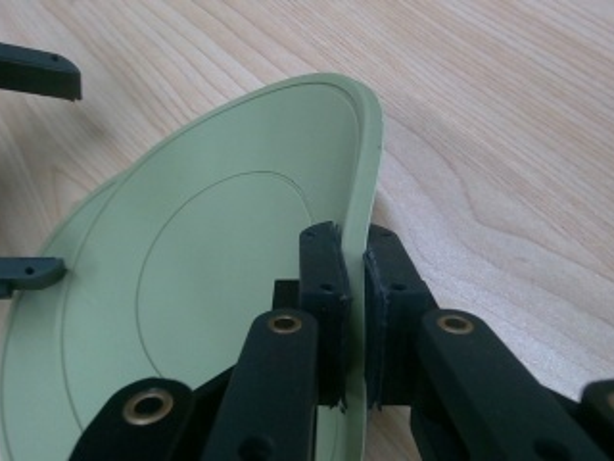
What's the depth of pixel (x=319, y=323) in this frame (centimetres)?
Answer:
7.7 centimetres
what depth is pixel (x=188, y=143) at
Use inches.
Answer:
7.1 inches
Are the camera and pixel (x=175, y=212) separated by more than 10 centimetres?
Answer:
yes
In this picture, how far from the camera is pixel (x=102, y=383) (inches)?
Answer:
6.0 inches
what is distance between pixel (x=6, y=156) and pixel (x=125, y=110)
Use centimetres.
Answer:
8.0 centimetres
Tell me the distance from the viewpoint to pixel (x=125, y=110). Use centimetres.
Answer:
22.9 centimetres
